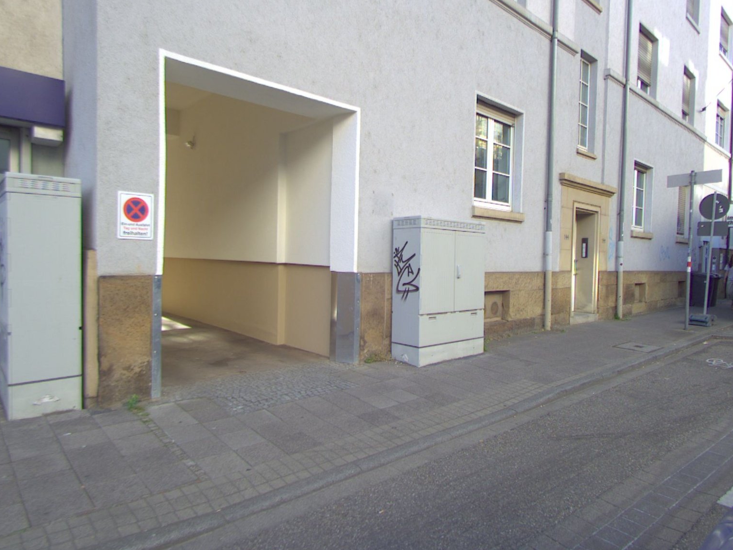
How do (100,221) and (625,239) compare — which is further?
(625,239)

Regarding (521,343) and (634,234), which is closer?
(521,343)

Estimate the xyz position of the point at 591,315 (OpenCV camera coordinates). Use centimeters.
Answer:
(496, 85, 1056)

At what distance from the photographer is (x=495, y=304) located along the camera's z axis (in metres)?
8.37

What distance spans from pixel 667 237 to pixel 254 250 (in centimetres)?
1215

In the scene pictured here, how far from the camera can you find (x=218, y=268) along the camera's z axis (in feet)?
28.9

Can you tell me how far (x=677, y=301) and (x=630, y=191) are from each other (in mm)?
4946

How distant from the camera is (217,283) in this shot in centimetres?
880

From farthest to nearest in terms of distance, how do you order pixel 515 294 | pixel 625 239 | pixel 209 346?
pixel 625 239, pixel 515 294, pixel 209 346

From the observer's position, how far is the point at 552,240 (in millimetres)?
9039

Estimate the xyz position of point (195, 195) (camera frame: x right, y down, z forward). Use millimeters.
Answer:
(-3344, -1497, 9311)

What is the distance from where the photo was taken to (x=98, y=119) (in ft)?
13.2

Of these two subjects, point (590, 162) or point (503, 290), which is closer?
point (503, 290)

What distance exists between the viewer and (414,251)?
20.0ft

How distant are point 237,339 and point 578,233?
26.2ft

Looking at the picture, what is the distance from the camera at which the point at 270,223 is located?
7244 mm

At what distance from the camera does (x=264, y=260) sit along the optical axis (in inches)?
296

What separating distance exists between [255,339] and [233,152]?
10.1 ft

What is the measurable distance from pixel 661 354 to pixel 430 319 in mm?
3914

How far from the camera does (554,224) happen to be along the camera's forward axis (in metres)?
9.38

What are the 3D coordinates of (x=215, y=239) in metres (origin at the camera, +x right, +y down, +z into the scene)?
(-2.74, -0.62, 8.67)

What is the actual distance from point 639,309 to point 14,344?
13166 mm

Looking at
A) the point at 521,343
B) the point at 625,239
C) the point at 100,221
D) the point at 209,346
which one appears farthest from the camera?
the point at 625,239
